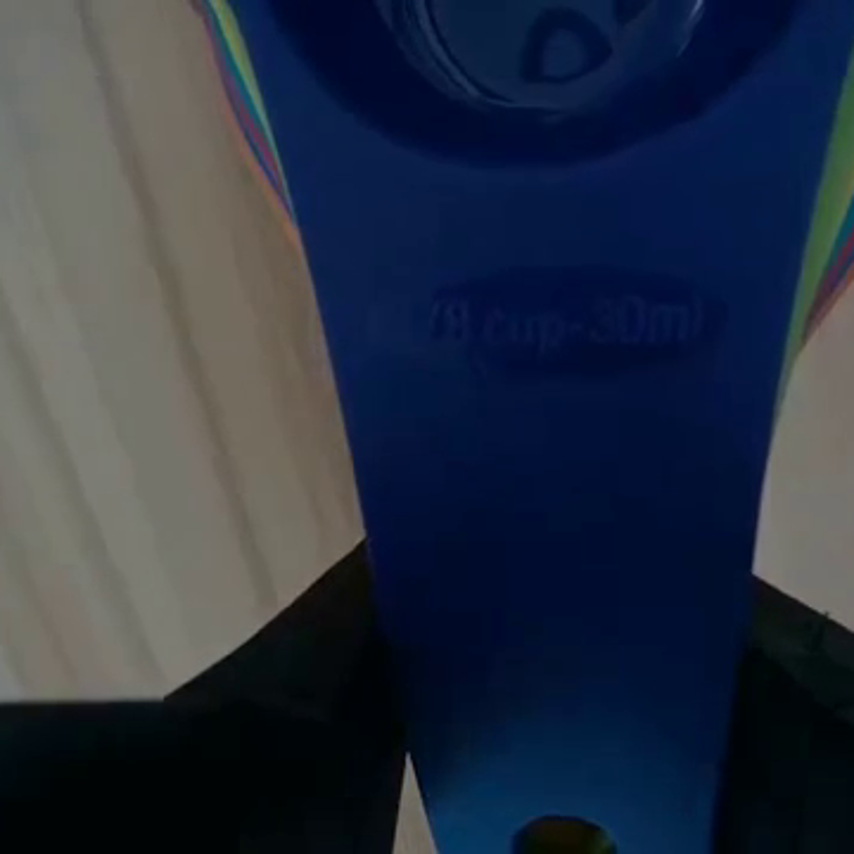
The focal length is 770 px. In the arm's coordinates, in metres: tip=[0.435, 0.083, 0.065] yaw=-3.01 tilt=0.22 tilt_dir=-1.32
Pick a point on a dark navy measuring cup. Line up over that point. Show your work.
Dark navy measuring cup: pixel (561, 451)
Going straight down, the gripper lands at: (543, 567)
Gap right in the image ≈ -0.002 m
Gap up in the image ≈ 0.023 m
Image right, in the arm's axes = (cos(yaw), sin(yaw)) = (cos(-3.01), sin(-3.01)) = (-0.991, -0.131)
Image up, in the arm's axes = (-sin(yaw), cos(yaw)) = (0.131, -0.991)
Move = gap right × image right + gap up × image up = -0.002 × (-0.991, -0.131) + 0.023 × (0.131, -0.991) = (0.005, -0.023) m
Target = tip + move = (0.435, 0.083) + (0.005, -0.023) = (0.440, 0.060) m
Distance to move = √(0.005² + (-0.023)²) = 0.024 m
Lined up to begin with (within 0.02 m)? 0.024 ≥ 0.02, so no
